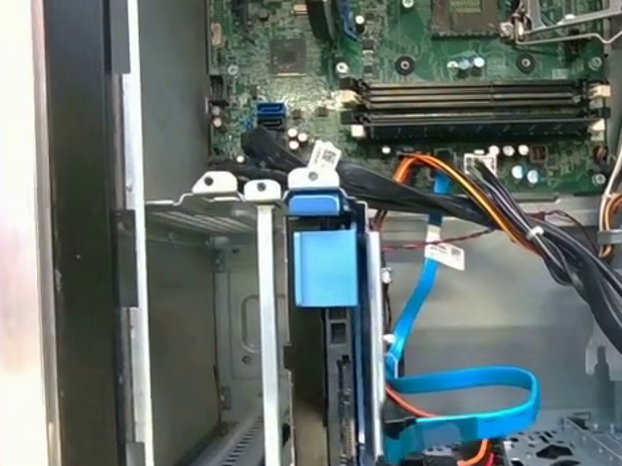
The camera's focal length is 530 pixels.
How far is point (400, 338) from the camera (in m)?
0.266
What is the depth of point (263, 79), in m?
0.319
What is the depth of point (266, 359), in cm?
18.5
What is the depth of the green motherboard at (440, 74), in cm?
32.4
